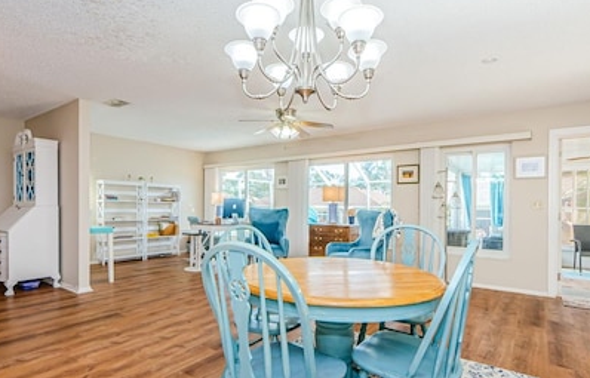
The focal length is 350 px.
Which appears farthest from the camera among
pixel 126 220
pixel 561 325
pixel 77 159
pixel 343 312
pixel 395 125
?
pixel 126 220

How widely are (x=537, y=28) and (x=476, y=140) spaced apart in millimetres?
2358

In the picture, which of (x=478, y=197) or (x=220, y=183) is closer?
(x=478, y=197)

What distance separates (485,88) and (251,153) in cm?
455

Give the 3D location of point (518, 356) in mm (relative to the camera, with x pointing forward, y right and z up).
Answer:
(2494, 1596, -1211)

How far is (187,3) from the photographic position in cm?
227

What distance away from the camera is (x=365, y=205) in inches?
247

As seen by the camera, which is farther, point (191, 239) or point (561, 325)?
point (191, 239)

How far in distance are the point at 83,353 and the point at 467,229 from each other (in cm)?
474

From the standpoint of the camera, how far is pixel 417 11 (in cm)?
235

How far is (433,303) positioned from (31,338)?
2.99 m

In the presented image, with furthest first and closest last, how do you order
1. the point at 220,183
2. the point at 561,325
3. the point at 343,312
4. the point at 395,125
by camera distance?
the point at 220,183
the point at 395,125
the point at 561,325
the point at 343,312

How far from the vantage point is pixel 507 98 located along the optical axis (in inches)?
162

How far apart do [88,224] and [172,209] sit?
3.12m

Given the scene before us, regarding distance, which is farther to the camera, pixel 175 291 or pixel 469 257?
pixel 175 291

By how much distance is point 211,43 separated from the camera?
280cm

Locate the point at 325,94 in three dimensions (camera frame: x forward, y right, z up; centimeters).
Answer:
(408, 33, 105)

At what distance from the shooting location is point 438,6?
230 cm

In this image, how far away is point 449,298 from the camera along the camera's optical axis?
1276 millimetres

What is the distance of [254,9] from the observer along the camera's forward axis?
162cm

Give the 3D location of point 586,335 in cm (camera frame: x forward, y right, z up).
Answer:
(293, 243, -124)

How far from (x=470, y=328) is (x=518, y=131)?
8.87 feet

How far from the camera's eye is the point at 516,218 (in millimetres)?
4517
